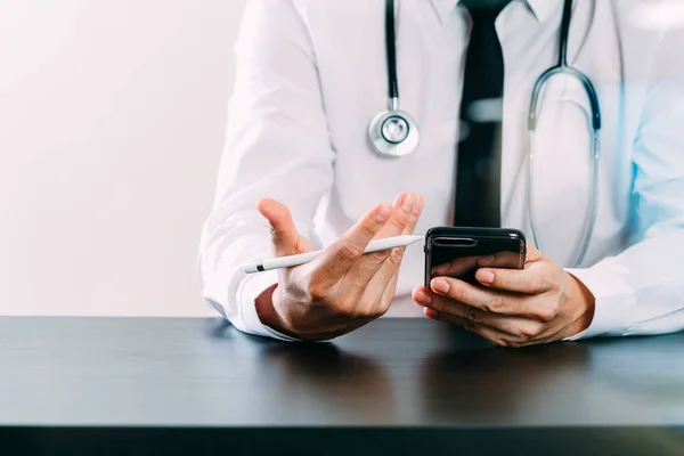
[INFO] the stethoscope chest piece grip opening: 49 millimetres
[INFO] the black smartphone at pixel (472,251) or the stethoscope chest piece nearer camera: The black smartphone
[INFO] the white stylus pen distance from lens: 775 millimetres
